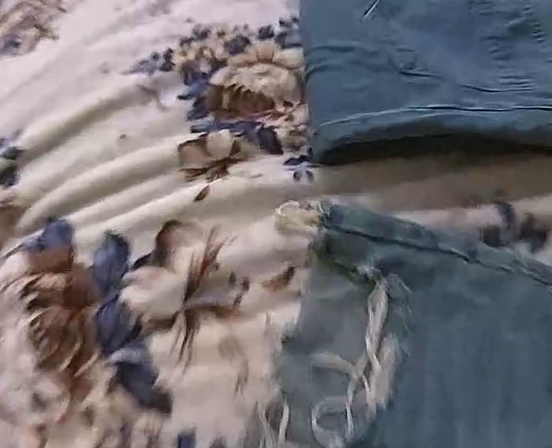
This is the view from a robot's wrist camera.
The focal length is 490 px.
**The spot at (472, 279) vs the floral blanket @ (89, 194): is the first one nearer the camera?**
Yes.

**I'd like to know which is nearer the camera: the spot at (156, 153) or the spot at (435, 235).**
The spot at (435, 235).

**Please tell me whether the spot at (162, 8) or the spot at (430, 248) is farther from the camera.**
The spot at (162, 8).

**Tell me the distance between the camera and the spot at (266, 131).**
Around 38.5 cm.

